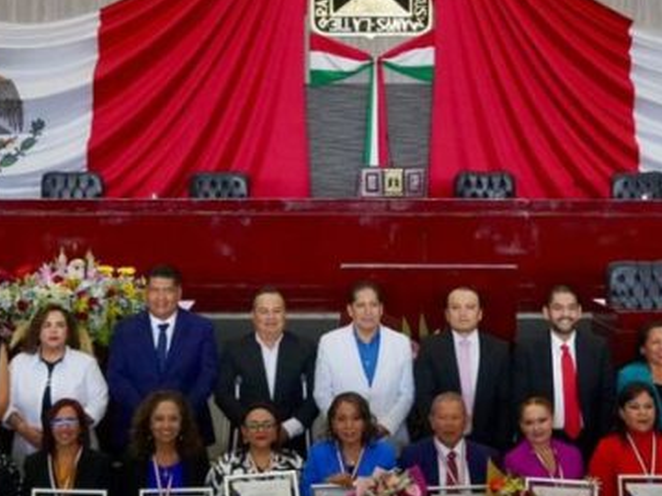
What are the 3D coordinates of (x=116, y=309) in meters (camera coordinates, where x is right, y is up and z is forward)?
(-1.14, -0.33, 7.54)

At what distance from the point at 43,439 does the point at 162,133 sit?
15.6 ft

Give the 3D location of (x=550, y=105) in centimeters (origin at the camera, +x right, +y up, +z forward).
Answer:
(172, 112, 1096)

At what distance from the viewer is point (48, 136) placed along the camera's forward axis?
11011 millimetres

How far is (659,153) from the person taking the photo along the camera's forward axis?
1104 cm

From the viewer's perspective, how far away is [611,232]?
894 centimetres

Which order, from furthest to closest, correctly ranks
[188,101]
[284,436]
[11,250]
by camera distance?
[188,101] → [11,250] → [284,436]

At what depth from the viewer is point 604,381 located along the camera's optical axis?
6738 mm

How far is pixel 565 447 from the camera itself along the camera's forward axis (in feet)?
20.1

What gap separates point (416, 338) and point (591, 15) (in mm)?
4164

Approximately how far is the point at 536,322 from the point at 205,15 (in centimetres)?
411

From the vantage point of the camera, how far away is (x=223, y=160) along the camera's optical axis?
10.9 meters

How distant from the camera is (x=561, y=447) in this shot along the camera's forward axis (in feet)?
20.1

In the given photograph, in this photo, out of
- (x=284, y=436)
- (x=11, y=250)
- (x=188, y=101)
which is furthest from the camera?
(x=188, y=101)

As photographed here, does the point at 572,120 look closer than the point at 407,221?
No

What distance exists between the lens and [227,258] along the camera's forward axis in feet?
29.1

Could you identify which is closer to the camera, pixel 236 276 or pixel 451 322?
pixel 451 322

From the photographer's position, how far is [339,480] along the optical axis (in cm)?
589

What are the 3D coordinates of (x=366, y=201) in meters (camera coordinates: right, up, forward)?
(0.23, 0.30, 8.98)

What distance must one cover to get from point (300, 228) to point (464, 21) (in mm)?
2992

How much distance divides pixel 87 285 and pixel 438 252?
7.98 ft

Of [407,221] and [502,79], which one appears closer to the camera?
[407,221]

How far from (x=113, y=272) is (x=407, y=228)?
193 cm
